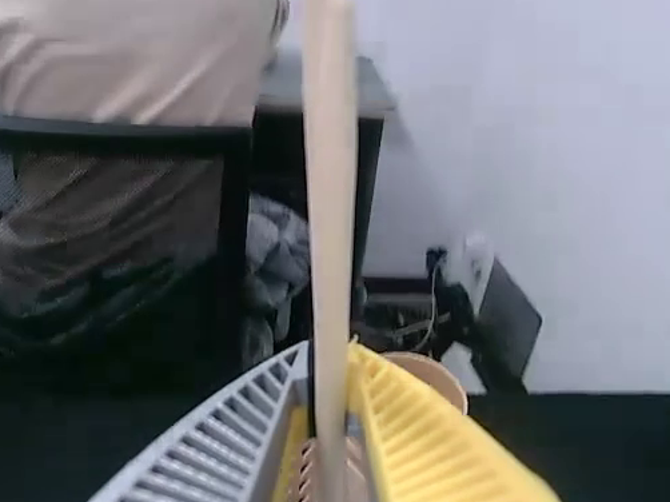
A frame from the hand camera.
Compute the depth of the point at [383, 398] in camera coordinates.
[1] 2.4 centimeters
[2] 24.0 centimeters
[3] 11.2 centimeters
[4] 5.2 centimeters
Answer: 3
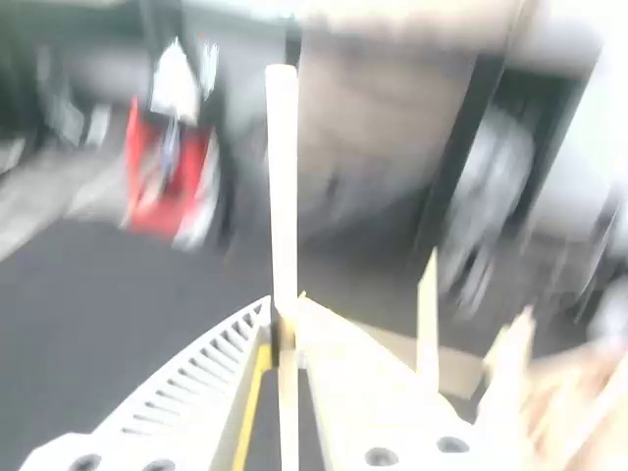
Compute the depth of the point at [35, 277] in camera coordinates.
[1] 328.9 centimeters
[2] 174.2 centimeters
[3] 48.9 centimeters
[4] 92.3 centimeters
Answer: 3
